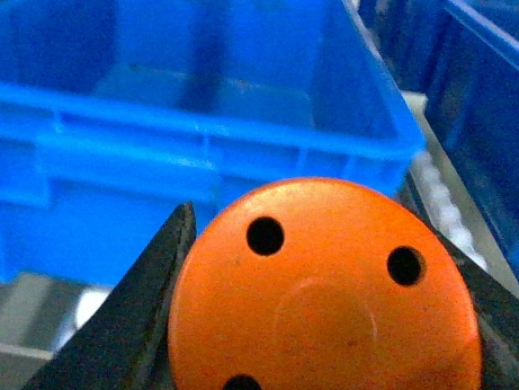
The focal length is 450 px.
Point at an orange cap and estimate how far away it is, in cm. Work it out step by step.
Position in the image: (318, 289)
Endpoints: (177, 285), (465, 285)
Apparent size = 465 - 177 = 288 px
Actual size ≈ 4.3 cm
Distance = focal length × actual size / apparent size = 450 × 4.3 / 288 = 6.7 cm
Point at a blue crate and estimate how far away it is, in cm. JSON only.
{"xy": [135, 86], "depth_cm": 64.9}
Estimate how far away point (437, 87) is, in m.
0.627
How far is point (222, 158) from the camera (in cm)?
24.6
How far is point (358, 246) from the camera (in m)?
0.066
